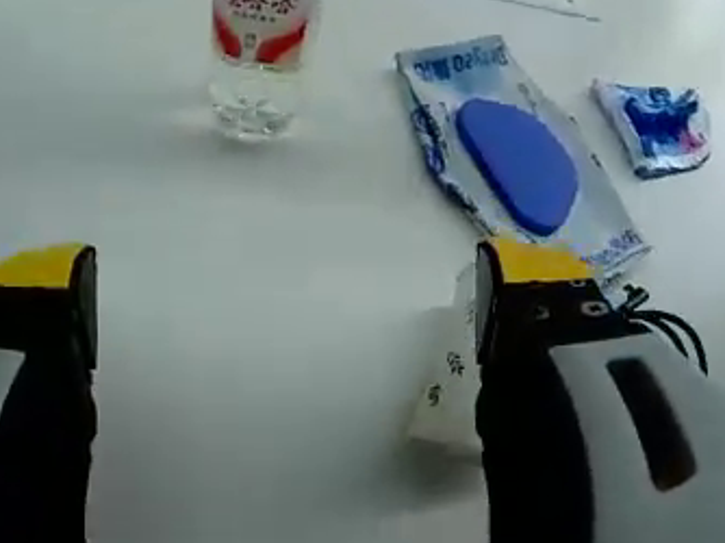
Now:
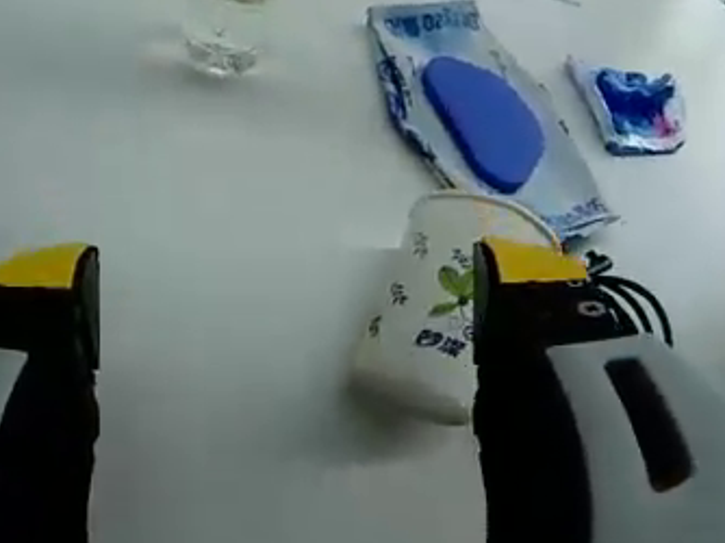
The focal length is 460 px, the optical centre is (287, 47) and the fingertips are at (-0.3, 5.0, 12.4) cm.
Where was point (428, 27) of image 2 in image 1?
[458, 68]
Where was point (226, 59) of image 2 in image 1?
[256, 122]
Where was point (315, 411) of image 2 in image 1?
[367, 470]
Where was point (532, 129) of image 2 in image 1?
[565, 164]
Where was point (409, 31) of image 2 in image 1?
[439, 74]
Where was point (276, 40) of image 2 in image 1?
[308, 99]
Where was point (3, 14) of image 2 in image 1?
[18, 82]
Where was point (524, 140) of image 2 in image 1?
[558, 177]
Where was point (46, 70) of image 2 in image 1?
[70, 144]
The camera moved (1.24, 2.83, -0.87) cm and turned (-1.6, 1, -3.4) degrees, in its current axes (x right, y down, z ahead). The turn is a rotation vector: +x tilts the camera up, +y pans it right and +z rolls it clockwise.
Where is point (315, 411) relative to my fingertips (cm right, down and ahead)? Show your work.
Match in image 1: (367, 470)
Lens distortion: too large to triangulate
Depth: about 13.9 cm
Right of the camera: about 1.1 cm
Down from the camera: about 14.3 cm
Offset = (right, down, depth) - fingertips = (1.1, 14.3, 13.9) - (-0.3, 5.0, 12.4) = (1.4, 9.3, 1.5) cm
Between the fingers? no
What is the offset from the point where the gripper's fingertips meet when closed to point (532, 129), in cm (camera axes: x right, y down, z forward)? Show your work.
Match in image 1: (565, 164)
Lens distortion: too large to triangulate
Depth: about 27.8 cm
Right of the camera: about 16.8 cm
Down from the camera: about 5.5 cm
Offset = (right, down, depth) - fingertips = (16.8, 5.5, 27.8) - (-0.3, 5.0, 12.4) = (17.1, 0.5, 15.4) cm
Between the fingers? no
